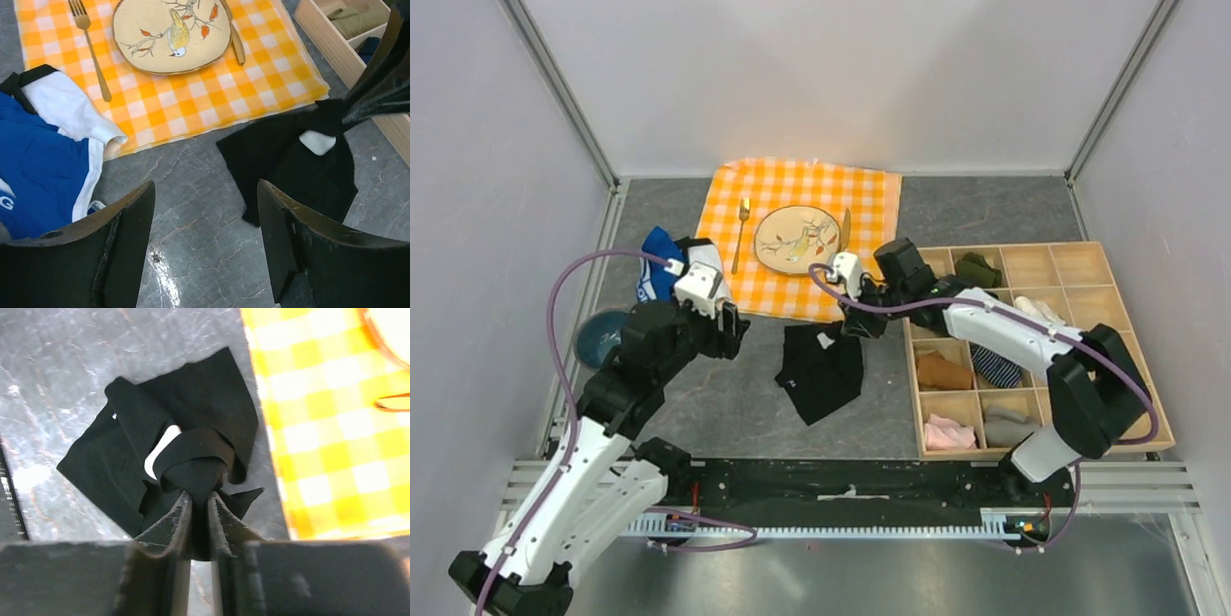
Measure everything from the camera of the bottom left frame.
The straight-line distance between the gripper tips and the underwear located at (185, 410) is 123 millimetres.
